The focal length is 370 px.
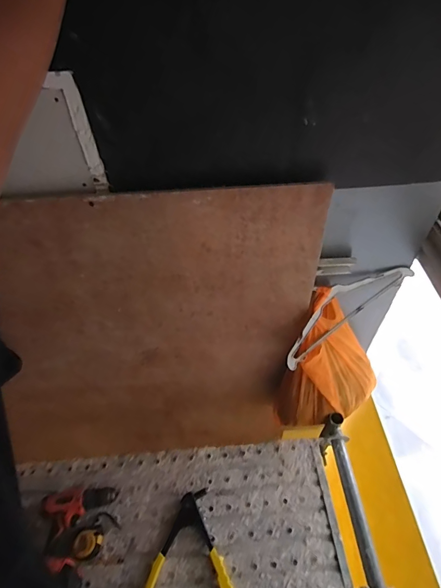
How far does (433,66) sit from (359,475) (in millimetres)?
1403

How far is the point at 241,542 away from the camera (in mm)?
979

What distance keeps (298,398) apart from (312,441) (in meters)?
0.14

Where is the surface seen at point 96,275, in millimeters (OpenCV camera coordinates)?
(-294, -45, 872)

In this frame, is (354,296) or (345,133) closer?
(345,133)

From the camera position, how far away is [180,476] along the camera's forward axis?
3.578ft

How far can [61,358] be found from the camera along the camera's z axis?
1101 millimetres

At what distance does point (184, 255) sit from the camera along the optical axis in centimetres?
83.8

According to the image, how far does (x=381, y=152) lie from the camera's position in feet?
2.36

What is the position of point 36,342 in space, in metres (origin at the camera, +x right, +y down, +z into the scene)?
(-0.505, 0.132, 1.017)

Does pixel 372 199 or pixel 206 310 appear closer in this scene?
pixel 372 199

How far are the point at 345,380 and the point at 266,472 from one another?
358mm

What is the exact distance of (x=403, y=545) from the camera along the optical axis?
1.25 meters

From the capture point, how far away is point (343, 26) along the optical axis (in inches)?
21.54

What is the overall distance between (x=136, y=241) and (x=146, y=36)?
380mm

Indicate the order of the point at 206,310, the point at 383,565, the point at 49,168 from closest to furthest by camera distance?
1. the point at 49,168
2. the point at 206,310
3. the point at 383,565

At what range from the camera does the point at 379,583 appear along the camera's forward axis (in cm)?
93.2

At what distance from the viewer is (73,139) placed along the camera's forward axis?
25.27 inches

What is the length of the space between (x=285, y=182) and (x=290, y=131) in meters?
0.10

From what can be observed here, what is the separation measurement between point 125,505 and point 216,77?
1.09 metres

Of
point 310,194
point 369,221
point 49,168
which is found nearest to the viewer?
point 49,168

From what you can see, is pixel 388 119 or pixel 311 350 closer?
pixel 388 119

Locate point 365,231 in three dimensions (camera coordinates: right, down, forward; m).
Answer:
(0.344, -0.148, 0.861)
